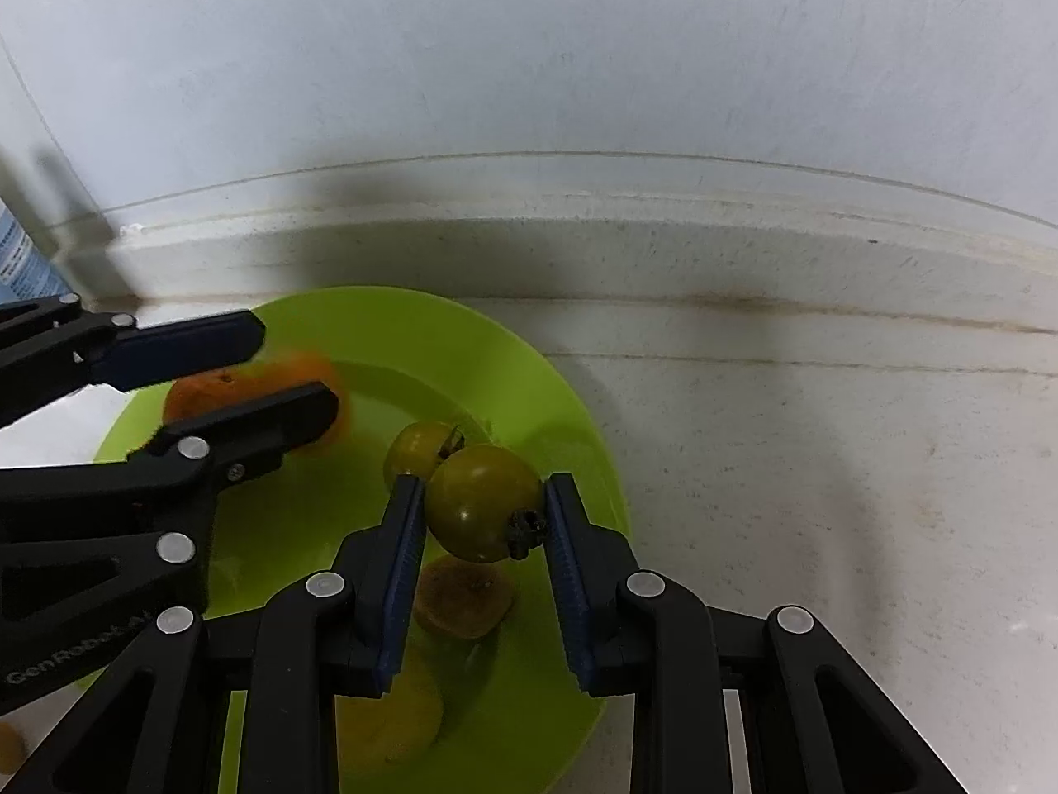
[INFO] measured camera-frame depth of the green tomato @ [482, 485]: 10.8 cm.
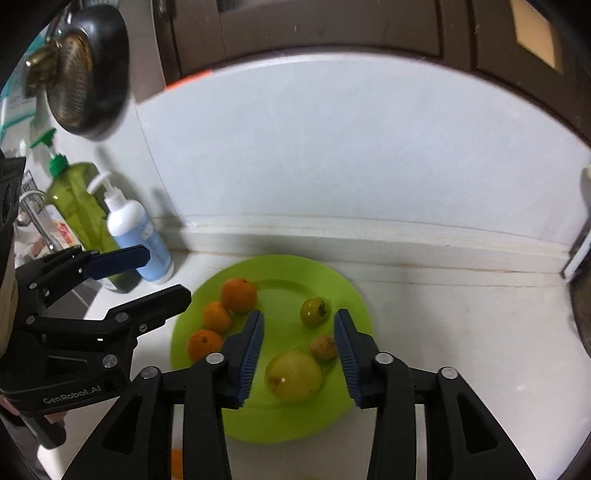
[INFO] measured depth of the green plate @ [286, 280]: 27.6 cm.
